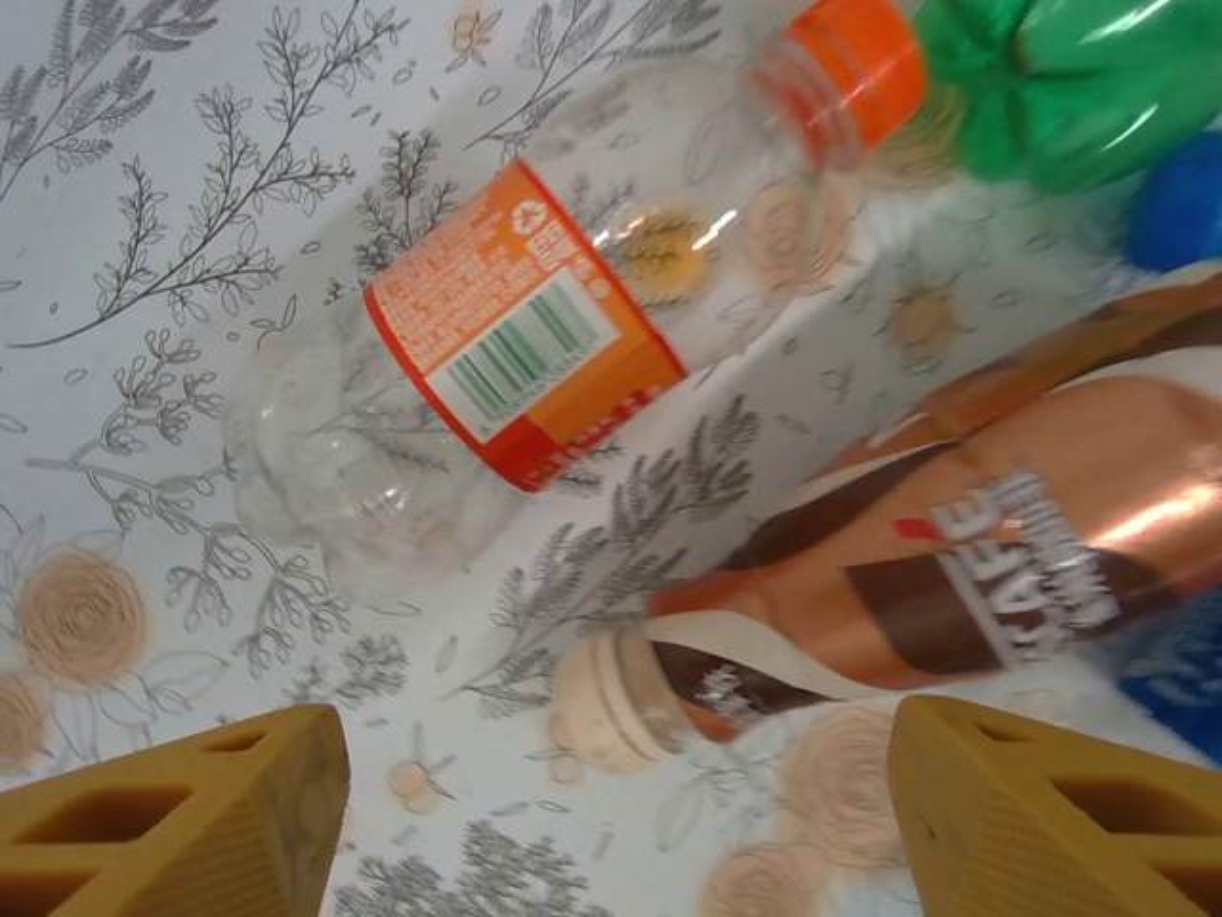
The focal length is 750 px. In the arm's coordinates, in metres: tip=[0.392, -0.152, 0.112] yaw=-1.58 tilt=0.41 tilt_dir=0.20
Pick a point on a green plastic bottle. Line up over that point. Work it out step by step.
Green plastic bottle: at (1089, 86)
Spot straight below the gripper: (650, 596)
Offset right in the image ≈ 0.085 m
Offset up in the image ≈ 0.100 m
Image right, in the arm's axes = (cos(yaw), sin(yaw)) = (cos(-1.58), sin(-1.58)) = (-0.009, -1.000)
Image up, in the arm's axes = (-sin(yaw), cos(yaw)) = (1.000, -0.009)
Move = offset right · image right + offset up · image up = 0.085 · (-0.009, -1.000) + 0.100 · (1.000, -0.009) = (0.099, -0.086) m
New position = tip + move = (0.392, -0.152) + (0.099, -0.086) = (0.491, -0.238) m
Distance to move = √(0.099² + (-0.086)²) = 0.131 m
Lined up before moving (within 0.02 m)? 0.131 ≥ 0.02, so no
